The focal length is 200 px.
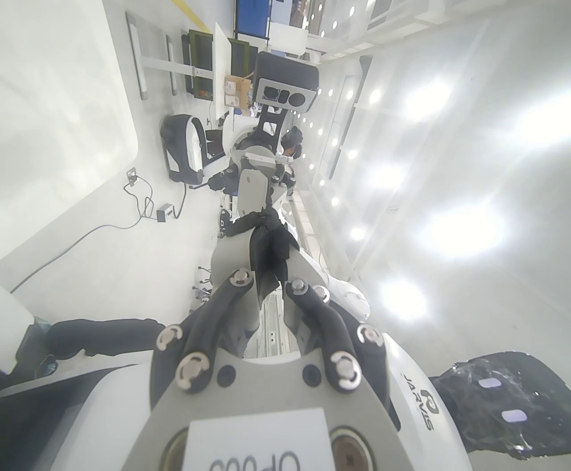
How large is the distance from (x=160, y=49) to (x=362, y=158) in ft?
15.792

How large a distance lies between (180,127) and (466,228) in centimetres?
431.8

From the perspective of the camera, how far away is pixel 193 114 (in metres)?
2.886

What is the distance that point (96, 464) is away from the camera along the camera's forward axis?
0.237 metres

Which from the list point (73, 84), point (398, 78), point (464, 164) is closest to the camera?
point (73, 84)

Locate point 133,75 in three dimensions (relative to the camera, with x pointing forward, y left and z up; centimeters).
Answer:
(155.1, 109.9, 123.4)

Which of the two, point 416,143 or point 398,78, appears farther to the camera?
point 398,78

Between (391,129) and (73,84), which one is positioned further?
(391,129)

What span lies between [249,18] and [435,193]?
573.2 cm

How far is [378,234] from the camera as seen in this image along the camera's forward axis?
465.9cm

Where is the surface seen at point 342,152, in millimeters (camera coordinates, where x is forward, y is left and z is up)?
(6017, -2064, 2457)

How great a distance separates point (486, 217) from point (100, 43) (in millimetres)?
4371

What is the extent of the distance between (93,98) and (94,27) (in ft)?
0.370

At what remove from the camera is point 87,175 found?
1.124ft

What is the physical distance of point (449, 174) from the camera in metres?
3.462

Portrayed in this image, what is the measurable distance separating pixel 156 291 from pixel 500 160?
499.8 centimetres

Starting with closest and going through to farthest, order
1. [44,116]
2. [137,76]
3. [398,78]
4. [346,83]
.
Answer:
[44,116] < [137,76] < [398,78] < [346,83]

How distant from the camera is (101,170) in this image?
37.6 centimetres

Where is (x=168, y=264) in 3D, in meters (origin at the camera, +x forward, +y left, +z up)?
(2.552, 1.363, -0.394)

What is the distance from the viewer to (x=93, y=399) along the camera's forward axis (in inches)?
11.28

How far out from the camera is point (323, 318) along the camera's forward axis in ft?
0.251

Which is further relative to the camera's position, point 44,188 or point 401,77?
point 401,77

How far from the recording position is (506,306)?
8.936ft
